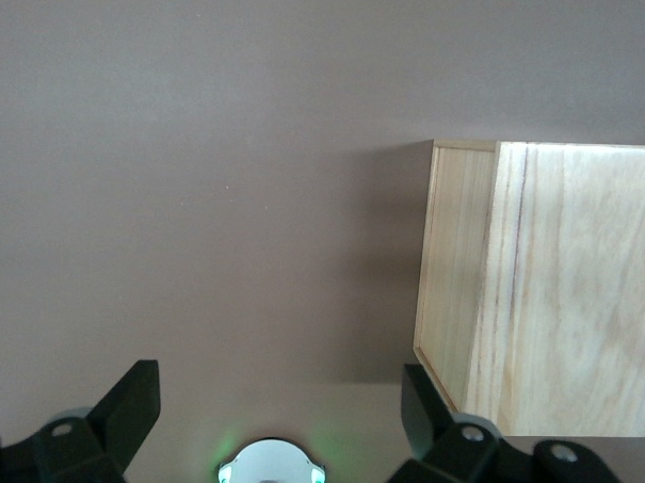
the wooden box located at <530, 328> lateral offset relative to the gripper: right 259 mm
TCP advance needed to reach the wooden box located at <530, 328>: 289 mm
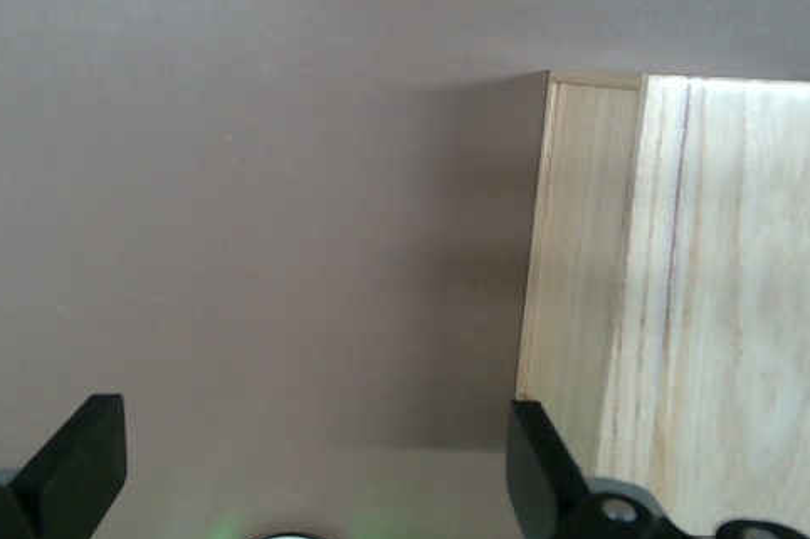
the wooden box located at <706, 345> lateral offset relative to the gripper: right 258 mm
TCP advance needed to reach the wooden box located at <706, 345>: 292 mm
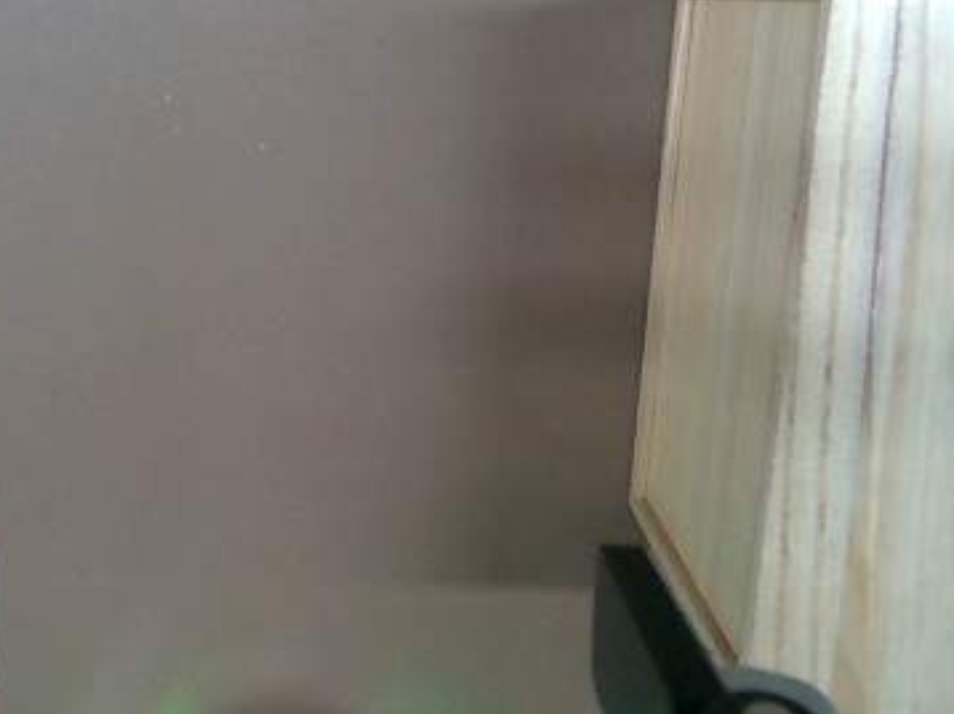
the wooden box located at <920, 440> lateral offset relative to the gripper: right 260 mm
TCP advance needed to reach the wooden box located at <920, 440>: 287 mm
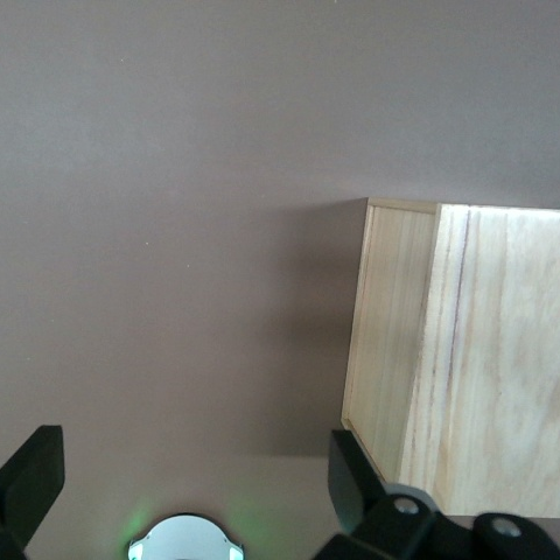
the wooden box located at <469, 399> lateral offset relative to the gripper: right 267 mm
TCP advance needed to reach the wooden box located at <469, 399>: 304 mm
